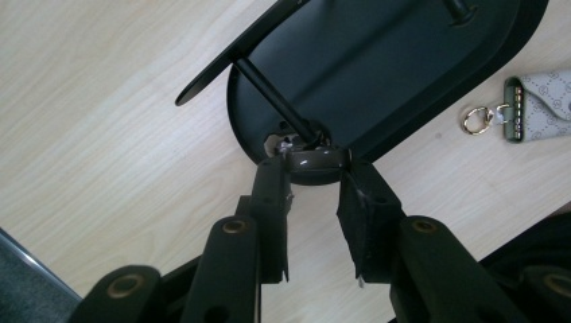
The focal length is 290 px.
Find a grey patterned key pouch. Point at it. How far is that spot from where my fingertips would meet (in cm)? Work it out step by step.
Where the fingertips would meet: pixel (310, 181), depth: about 11.4 cm
Grey patterned key pouch: pixel (533, 113), depth: about 26.7 cm
Ahead = object depth - fingertip depth = 26.7 - 11.4 = 15.3 cm
Right of the fingertips: about 21.9 cm
Down from the fingertips: about -5.2 cm
Straight-line distance = sqrt(ahead^2 + right^2 + down^2) = sqrt(15.3^2 + 21.9^2 + (-5.2)^2) = 27.2 cm
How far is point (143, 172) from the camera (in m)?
0.287
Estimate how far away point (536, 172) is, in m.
0.303
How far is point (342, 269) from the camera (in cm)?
32.1
